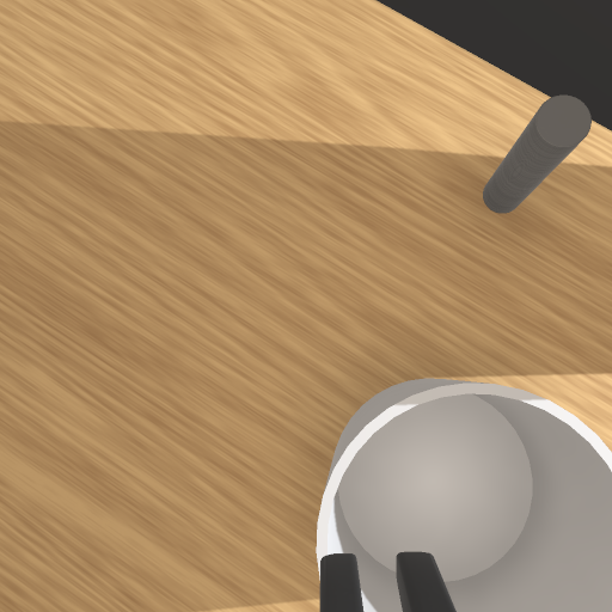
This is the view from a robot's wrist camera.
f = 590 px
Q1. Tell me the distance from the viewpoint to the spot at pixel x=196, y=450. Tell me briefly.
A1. Around 10.3 in.

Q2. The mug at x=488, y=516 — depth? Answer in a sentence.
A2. It's 9.7 in away.

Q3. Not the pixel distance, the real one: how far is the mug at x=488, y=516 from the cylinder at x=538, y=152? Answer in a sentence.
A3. They're about 5.8 in apart.

